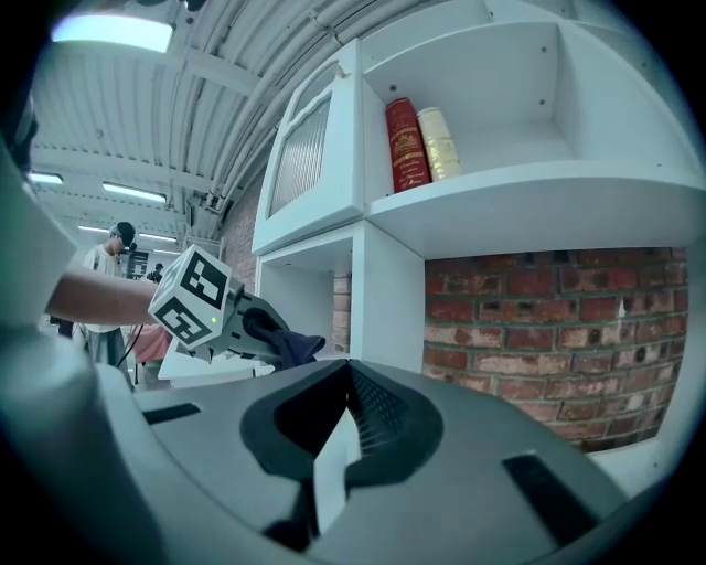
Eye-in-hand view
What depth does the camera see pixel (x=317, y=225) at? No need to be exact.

about 20 centimetres

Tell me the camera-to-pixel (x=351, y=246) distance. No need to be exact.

about 21 centimetres

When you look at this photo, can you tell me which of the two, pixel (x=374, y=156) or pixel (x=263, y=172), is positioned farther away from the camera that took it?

pixel (x=263, y=172)

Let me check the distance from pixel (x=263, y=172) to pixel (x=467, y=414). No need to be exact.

about 210 centimetres

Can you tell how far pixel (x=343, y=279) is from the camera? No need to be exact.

about 58 centimetres

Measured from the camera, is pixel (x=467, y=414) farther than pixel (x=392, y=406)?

no

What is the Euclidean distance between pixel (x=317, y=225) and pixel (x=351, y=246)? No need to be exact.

about 5 centimetres

